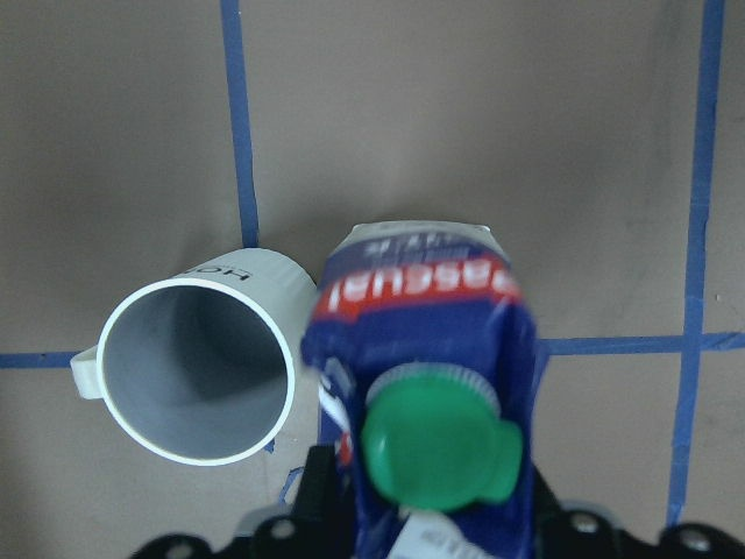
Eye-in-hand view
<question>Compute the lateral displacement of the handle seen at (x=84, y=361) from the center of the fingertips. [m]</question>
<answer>It's 0.142 m left.</answer>
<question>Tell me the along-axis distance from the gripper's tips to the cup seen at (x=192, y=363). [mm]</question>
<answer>The cup seen at (x=192, y=363): 136 mm.</answer>
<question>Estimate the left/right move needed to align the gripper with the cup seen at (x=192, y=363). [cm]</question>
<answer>For the cup seen at (x=192, y=363): 11.2 cm left.</answer>
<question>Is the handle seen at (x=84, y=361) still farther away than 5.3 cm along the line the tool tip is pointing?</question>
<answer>Yes</answer>
